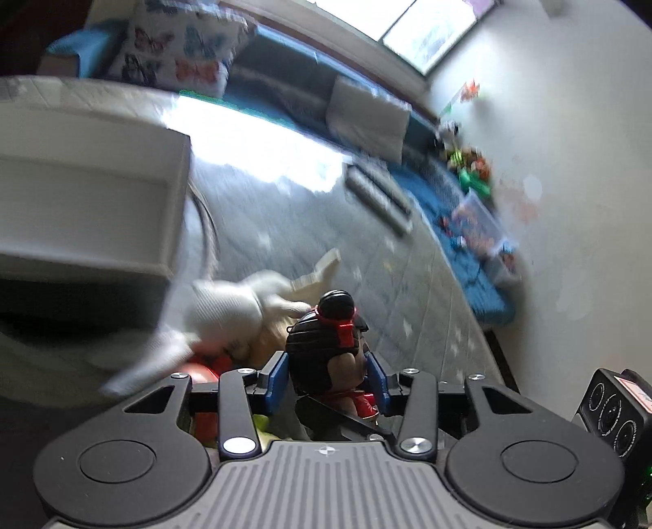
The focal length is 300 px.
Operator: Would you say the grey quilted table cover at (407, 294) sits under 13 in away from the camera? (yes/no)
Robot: no
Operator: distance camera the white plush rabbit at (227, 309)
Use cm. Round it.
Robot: 20 cm, roughly.
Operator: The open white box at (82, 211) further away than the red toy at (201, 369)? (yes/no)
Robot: yes
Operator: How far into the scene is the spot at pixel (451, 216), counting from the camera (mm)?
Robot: It's roughly 1858 mm from the lens.
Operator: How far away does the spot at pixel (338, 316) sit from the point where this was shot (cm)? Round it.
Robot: Roughly 16 cm from the viewpoint.
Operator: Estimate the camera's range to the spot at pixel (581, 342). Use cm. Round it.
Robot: Roughly 131 cm.
